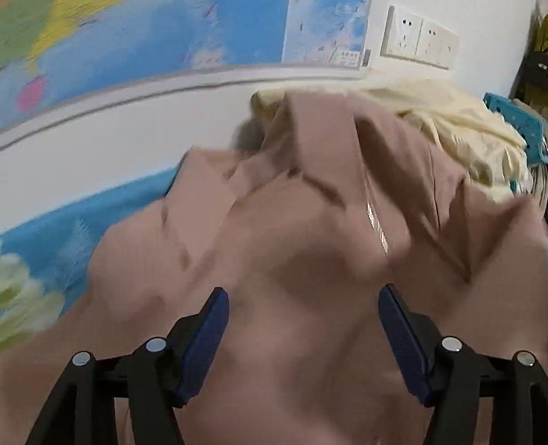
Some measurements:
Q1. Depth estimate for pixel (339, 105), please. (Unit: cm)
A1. 26.9 centimeters.

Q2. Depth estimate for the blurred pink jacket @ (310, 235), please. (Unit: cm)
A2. 25.5 centimeters.

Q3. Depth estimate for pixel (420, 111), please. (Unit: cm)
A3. 28.7 centimeters.

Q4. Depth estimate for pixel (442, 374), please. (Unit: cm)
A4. 5.4 centimeters.

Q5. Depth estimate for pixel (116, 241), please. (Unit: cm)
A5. 21.5 centimeters.

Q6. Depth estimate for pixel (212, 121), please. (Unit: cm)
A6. 30.9 centimeters.

